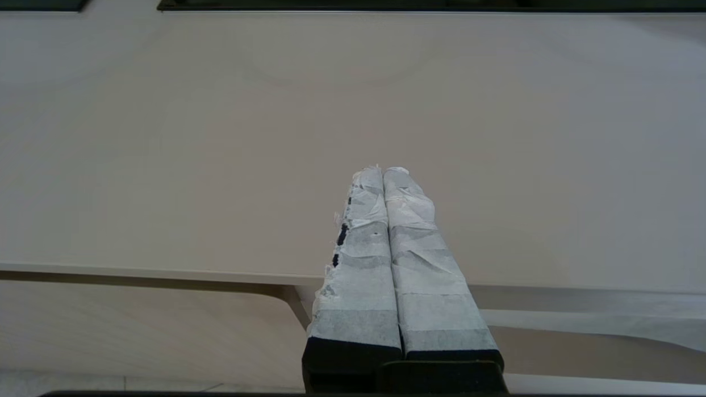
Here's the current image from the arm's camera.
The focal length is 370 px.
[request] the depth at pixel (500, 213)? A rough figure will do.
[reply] 0.25 m
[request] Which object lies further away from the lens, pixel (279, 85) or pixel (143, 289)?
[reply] Pixel (279, 85)
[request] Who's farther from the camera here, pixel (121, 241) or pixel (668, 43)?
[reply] Pixel (668, 43)
